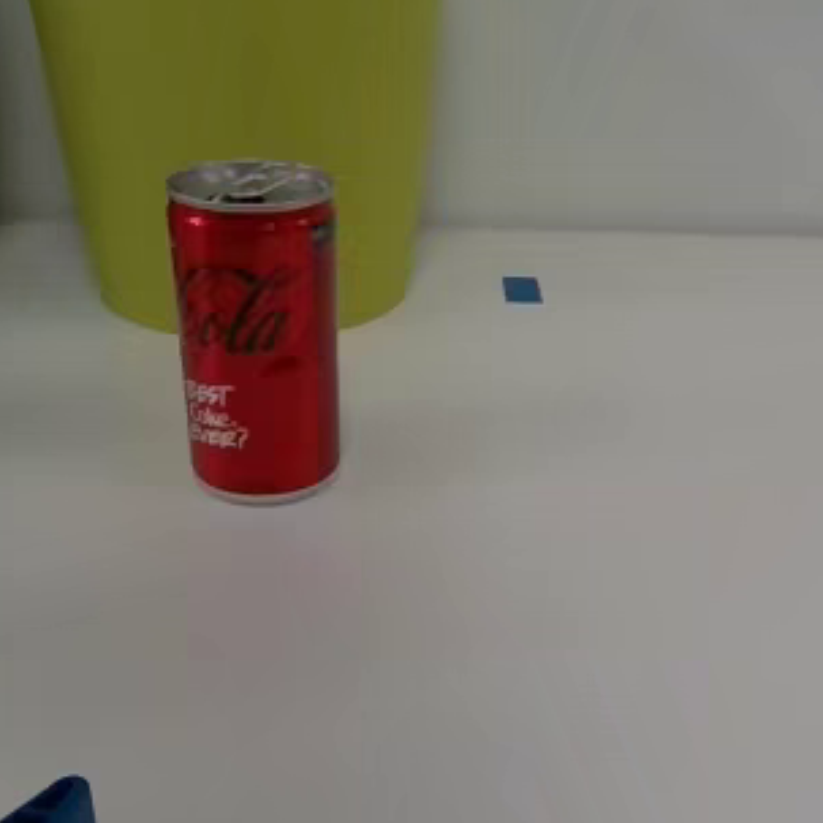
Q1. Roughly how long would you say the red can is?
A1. About 10.9 centimetres.

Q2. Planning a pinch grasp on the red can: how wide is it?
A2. About 5.0 centimetres.

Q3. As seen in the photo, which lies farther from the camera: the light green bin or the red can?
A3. The light green bin.

